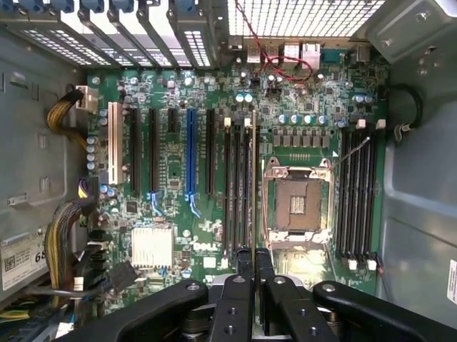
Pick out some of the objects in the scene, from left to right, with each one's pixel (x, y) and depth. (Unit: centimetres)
- black yellow cable bundle: [56, 116], 23.7 cm
- black yellow cable bundle: [58, 253], 23.3 cm
- black cable connector: [123, 275], 26.6 cm
- green computer motherboard: [192, 168], 30.3 cm
- red wire: [269, 60], 27.6 cm

